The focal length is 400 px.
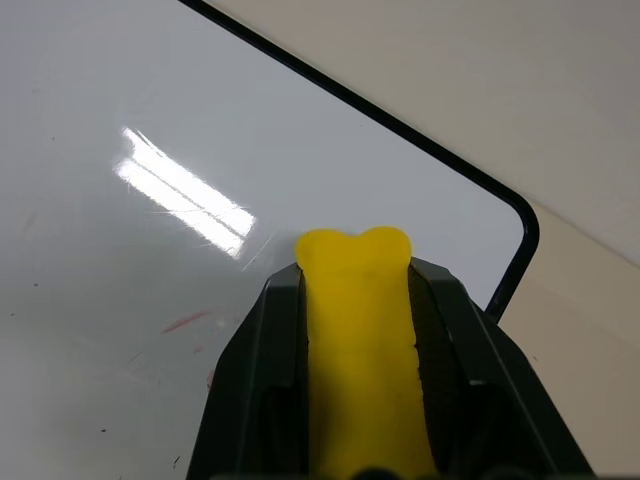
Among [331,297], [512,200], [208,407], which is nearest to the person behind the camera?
[208,407]

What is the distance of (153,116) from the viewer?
12.3cm

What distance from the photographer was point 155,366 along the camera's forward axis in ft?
0.347

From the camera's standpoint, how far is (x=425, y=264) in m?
0.094

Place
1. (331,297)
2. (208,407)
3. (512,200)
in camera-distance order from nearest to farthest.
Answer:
1. (208,407)
2. (331,297)
3. (512,200)

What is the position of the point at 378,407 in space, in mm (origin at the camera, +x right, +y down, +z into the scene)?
(13, 34, 79)

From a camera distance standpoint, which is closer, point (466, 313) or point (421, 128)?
point (466, 313)

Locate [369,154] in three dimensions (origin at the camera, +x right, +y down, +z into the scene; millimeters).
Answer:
(17, -27, 126)

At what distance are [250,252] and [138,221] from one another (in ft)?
0.112

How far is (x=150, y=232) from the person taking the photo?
4.53 inches

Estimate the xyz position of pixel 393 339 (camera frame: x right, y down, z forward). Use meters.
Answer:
(0.017, 0.022, 0.086)

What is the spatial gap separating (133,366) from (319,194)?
0.071 metres

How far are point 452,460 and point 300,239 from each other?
56 millimetres

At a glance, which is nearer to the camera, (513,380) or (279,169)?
(513,380)

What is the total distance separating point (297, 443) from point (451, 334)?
0.032 metres

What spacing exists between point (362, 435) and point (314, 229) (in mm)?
58

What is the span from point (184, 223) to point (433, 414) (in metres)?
0.083

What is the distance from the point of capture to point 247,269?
11.5 cm

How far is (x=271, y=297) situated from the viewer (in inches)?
3.15

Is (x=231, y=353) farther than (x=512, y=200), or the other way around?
(x=512, y=200)

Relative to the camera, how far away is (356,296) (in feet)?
0.299

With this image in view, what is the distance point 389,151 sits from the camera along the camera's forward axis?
0.127 meters

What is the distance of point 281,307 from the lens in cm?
7.7
